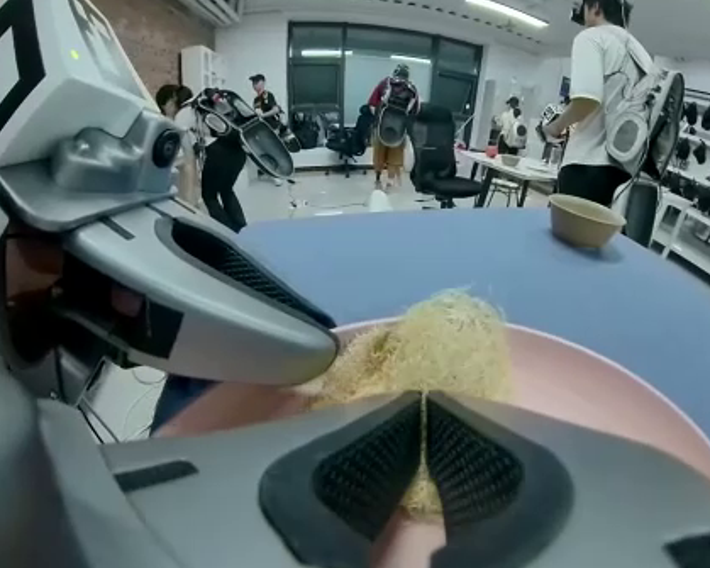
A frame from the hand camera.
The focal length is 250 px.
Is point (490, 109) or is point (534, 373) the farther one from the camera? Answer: point (490, 109)
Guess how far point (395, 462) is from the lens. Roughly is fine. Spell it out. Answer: eighty-eight millimetres
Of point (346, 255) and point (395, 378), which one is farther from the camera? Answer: point (346, 255)
